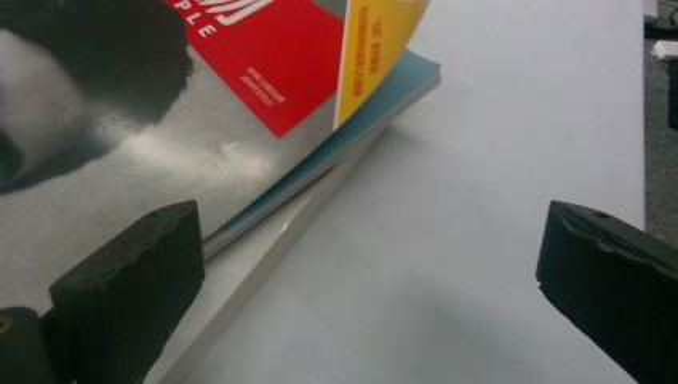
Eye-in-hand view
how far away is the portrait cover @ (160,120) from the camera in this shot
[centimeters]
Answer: 12.3
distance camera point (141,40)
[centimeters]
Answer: 13.8
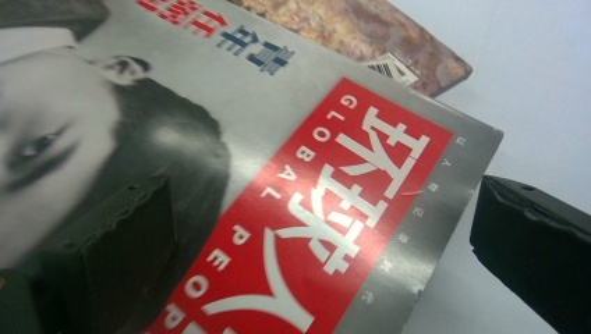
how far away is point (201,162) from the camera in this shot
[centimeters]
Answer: 11.0
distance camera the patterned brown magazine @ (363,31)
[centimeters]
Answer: 14.7
